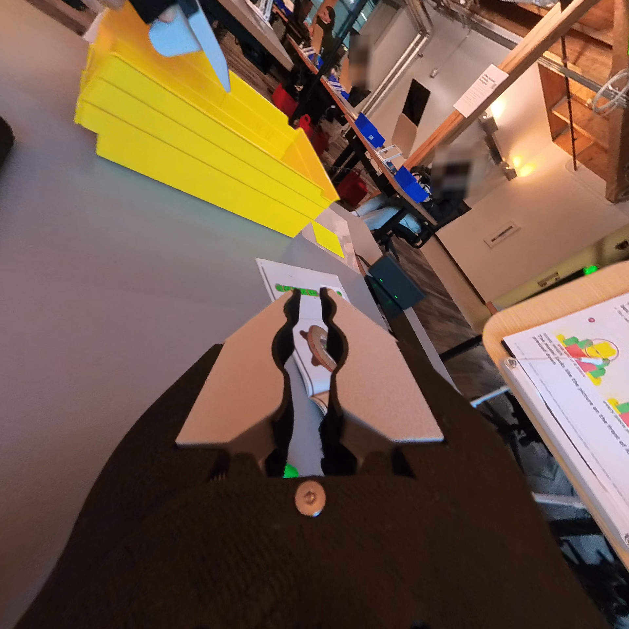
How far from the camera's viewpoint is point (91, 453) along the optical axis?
0.496 ft

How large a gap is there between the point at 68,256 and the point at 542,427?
1.732ft

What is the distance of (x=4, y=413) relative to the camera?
0.139m

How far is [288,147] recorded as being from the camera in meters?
0.504

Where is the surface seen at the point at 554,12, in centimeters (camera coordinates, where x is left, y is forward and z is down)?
(-214.3, 236.0, -269.6)

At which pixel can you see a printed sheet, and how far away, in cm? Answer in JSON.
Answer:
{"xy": [578, 391], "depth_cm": 32.3}

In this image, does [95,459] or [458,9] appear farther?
[458,9]

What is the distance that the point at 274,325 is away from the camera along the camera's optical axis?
10.4 centimetres

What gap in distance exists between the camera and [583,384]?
1.064 feet

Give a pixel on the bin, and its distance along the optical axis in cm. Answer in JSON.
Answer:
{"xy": [204, 177], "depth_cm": 31.9}

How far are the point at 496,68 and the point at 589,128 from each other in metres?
4.168

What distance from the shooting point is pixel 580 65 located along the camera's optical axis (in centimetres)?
380.7

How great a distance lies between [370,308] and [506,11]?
6.815 meters

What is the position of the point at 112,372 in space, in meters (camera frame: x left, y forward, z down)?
(0.137, 0.179, 0.040)

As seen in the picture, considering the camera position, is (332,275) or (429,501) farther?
(332,275)

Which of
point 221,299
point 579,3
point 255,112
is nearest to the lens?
point 221,299

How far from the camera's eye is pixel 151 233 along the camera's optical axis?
0.264 m

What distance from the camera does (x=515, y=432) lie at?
2.199 m

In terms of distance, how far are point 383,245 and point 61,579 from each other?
3.491 metres
